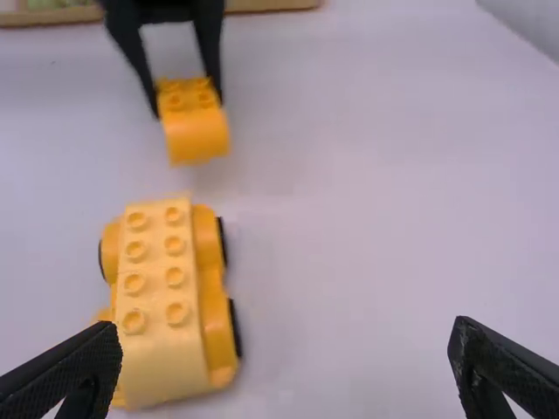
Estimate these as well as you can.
teleop check: sideways distance from claw to the studded yellow block located at (190, 113) (cm)?
Answer: About 4.9 centimeters to the left, I think.
How far forward is the studded yellow block located at (190, 113), measured from the fingertips along where the gripper points (cm)?
Answer: It's 11.6 centimeters.
The studded yellow block located at (190, 113): how far above or below the gripper axis, as the wrist camera sees it (cm)?
Answer: Offset is 4.2 centimeters up.
